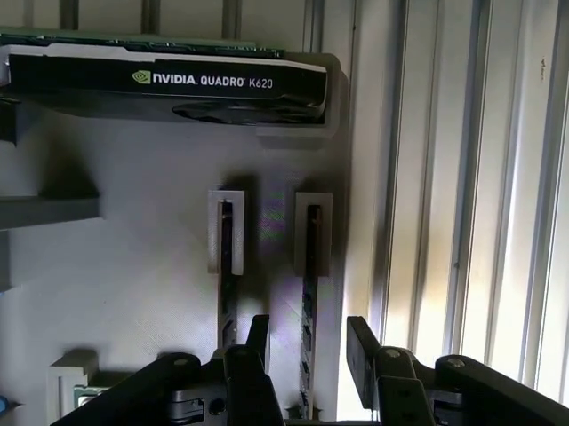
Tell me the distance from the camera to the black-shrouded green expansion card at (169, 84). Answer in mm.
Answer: 91 mm
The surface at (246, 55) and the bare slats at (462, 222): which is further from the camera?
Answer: the bare slats at (462, 222)
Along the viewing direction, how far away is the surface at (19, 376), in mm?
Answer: 173 mm
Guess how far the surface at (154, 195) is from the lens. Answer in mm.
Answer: 164 mm
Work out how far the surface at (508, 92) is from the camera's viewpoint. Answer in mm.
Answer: 165 mm
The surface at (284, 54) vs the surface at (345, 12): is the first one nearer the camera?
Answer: yes
